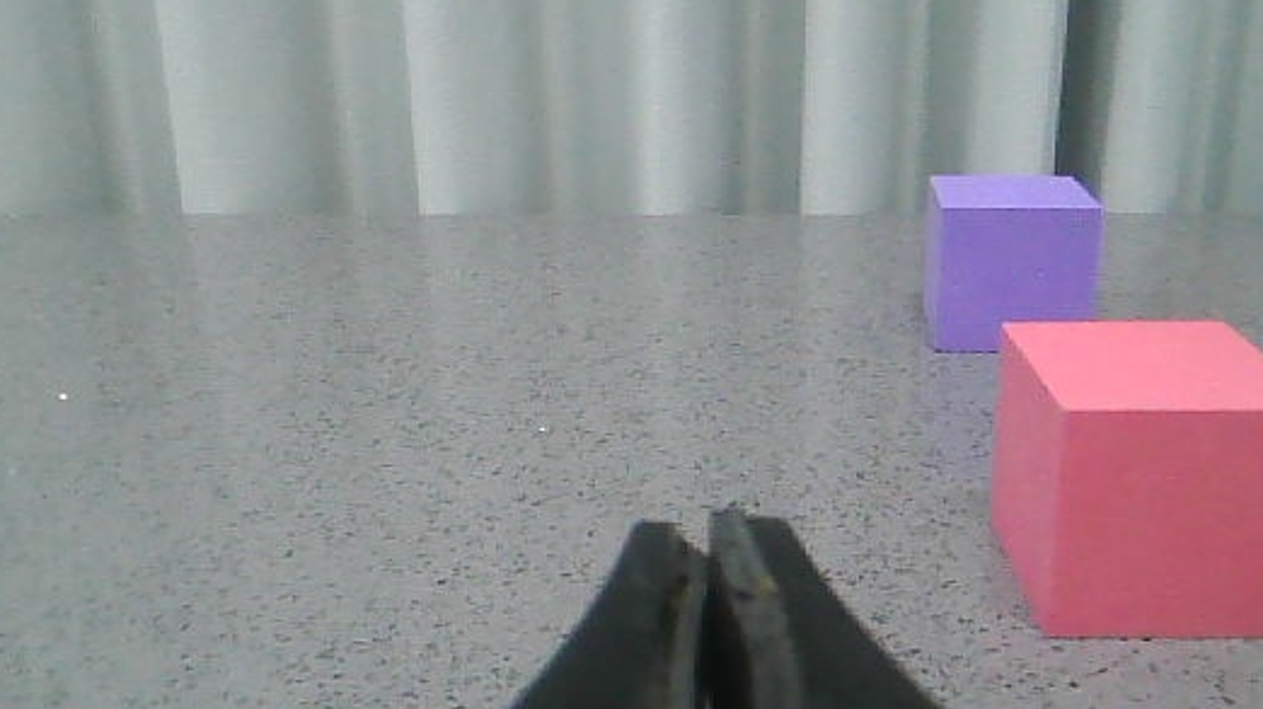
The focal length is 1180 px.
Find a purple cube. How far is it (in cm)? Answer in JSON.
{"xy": [1010, 238], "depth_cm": 46.1}
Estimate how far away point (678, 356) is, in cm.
47.8
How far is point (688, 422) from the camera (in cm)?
41.6
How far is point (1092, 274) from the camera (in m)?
0.463
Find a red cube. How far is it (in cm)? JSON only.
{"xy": [1162, 448], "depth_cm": 27.4}
